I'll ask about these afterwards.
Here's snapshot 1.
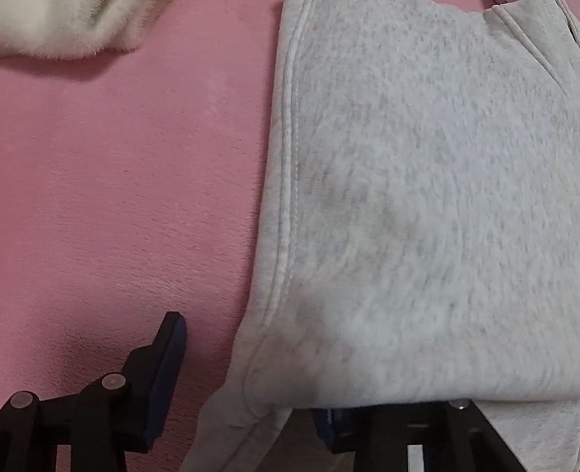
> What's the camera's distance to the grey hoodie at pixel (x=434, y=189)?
About 108 millimeters.
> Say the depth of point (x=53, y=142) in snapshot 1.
About 122 millimeters.
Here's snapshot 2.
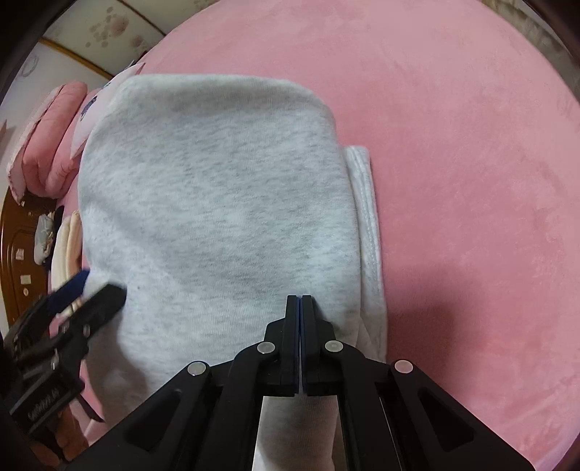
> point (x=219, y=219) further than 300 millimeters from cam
No.
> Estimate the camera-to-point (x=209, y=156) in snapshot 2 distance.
About 130 millimeters.
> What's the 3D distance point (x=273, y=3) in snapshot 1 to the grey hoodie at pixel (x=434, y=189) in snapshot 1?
About 149 millimeters.
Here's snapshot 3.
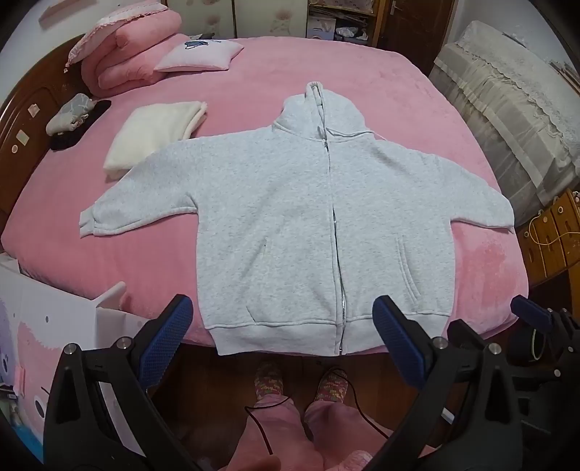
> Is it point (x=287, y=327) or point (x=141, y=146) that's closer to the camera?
Point (x=287, y=327).
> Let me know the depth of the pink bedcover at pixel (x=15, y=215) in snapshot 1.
About 111 millimeters.
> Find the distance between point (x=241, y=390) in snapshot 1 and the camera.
About 84 millimeters.
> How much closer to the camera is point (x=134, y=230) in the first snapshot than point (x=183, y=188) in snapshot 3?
395 millimeters.
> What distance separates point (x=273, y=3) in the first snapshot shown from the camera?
About 162 millimeters.
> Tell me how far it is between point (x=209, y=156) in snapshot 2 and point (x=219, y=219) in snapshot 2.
About 43 millimeters.
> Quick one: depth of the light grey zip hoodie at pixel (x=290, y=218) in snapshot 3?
About 514 millimeters.
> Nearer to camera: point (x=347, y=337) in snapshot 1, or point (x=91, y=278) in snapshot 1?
Point (x=347, y=337) in snapshot 1.
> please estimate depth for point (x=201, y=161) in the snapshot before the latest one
About 131 millimeters.
